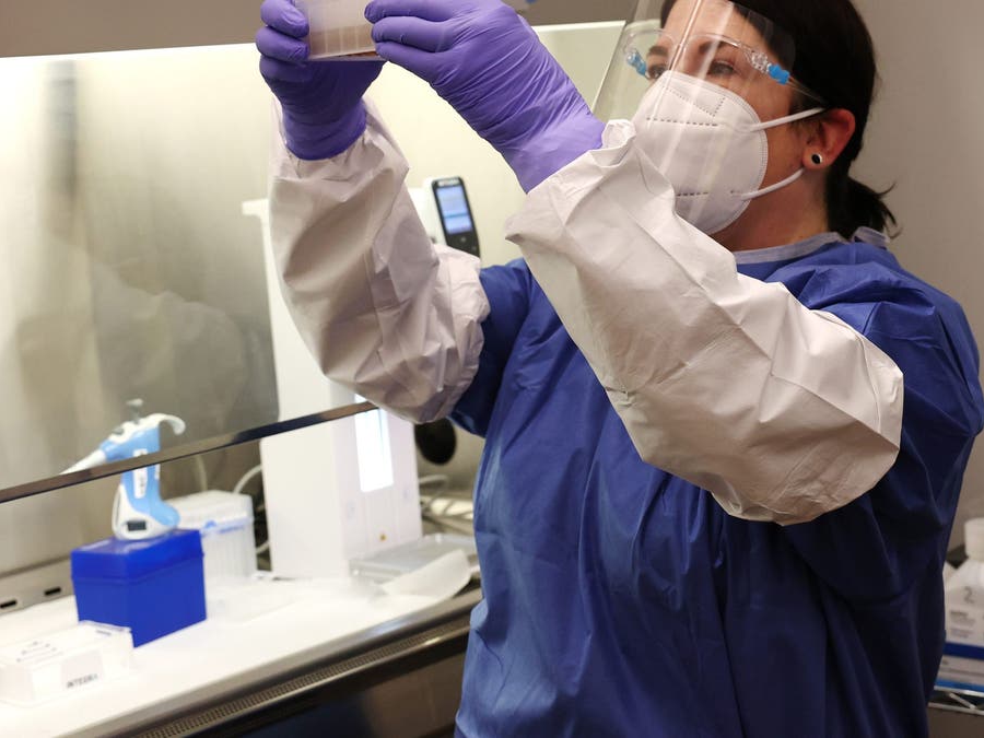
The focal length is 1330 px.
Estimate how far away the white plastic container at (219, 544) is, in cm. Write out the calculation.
Endpoints: (207, 490), (230, 582)
Physical span ≈ 13.5 cm
Span in the image = sqrt((230 - 207)^2 + (582 - 490)^2) = 95 px
Distance = focal length * physical span / span in the image = 1330 * 13.5 / 95 = 189.0 cm
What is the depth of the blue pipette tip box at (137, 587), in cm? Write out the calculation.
Endpoints: (72, 586), (204, 586)
Physical span ≈ 16.6 cm
Span in the image = 204 - 72 = 132 px
Distance = focal length * physical span / span in the image = 1330 * 16.6 / 132 = 167.3 cm
